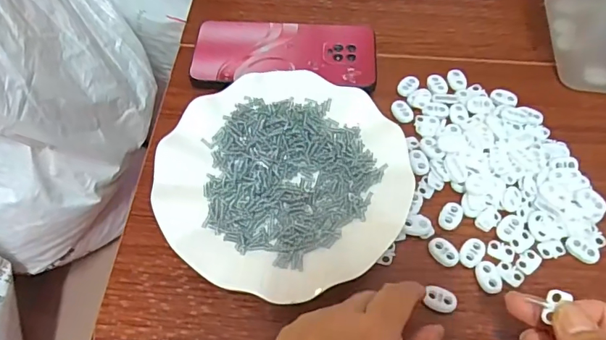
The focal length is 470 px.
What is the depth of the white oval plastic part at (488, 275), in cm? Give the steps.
Edge pixels: (481, 261), (497, 293)
True span parallel to the image plane ≈ 2.5 cm
Apparent span = √((497 - 481)² + (293 - 261)²) = 36 px
Distance from the camera = focal length · true span / apparent span = 470 · 2.5 / 36 = 32.6 cm
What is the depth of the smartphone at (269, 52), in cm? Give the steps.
Edge pixels: (193, 53), (375, 60)
True span parallel to the image plane ≈ 16.5 cm
Apparent span = √((375 - 193)² + (60 - 53)²) = 182 px
Distance from the camera = focal length · true span / apparent span = 470 · 16.5 / 182 = 42.6 cm
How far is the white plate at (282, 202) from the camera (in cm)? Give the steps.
Edge pixels: (151, 186), (414, 186)
True span parallel to the image plane ≈ 19.7 cm
Apparent span = 414 - 151 = 263 px
Distance from the camera = focal length · true span / apparent span = 470 · 19.7 / 263 = 35.2 cm
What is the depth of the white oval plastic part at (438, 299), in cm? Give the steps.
Edge pixels: (425, 295), (457, 305)
True span parallel to the image plane ≈ 2.3 cm
Apparent span = √((457 - 425)² + (305 - 295)²) = 34 px
Distance from the camera = focal length · true span / apparent span = 470 · 2.3 / 34 = 31.8 cm
